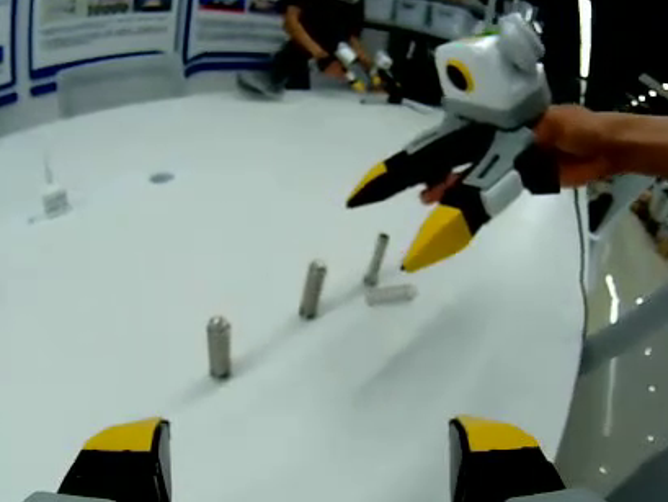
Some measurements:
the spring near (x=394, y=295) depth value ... 342 mm.
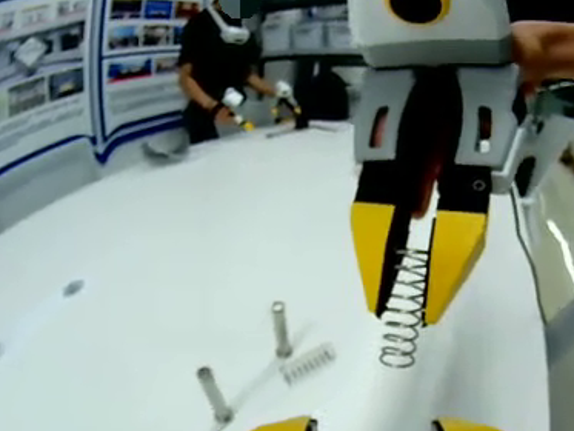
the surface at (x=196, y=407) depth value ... 232 mm.
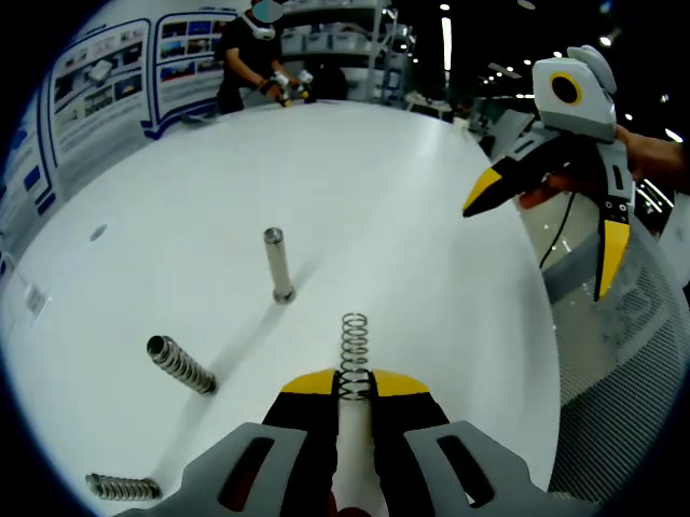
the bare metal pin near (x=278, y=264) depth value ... 133 mm.
